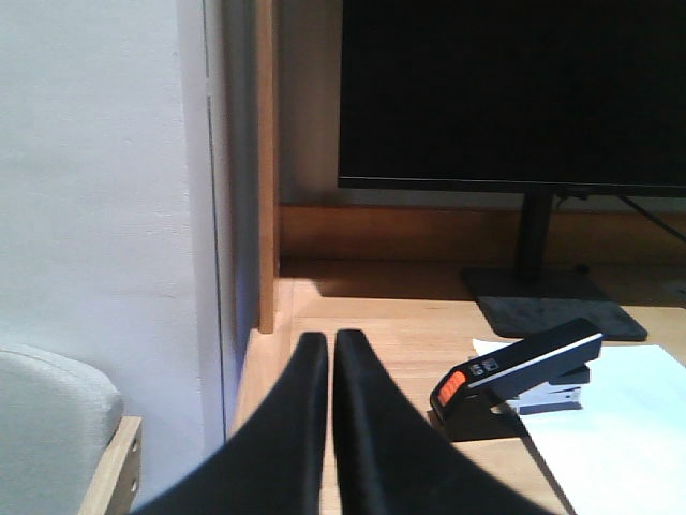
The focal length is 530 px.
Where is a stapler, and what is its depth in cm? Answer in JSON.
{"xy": [539, 372], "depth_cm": 43.8}
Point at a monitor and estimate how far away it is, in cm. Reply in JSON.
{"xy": [539, 99], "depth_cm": 55.9}
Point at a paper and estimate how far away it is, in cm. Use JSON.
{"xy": [613, 453], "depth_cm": 41.8}
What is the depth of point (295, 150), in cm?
77.4
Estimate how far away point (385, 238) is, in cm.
78.6
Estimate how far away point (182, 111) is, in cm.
49.2
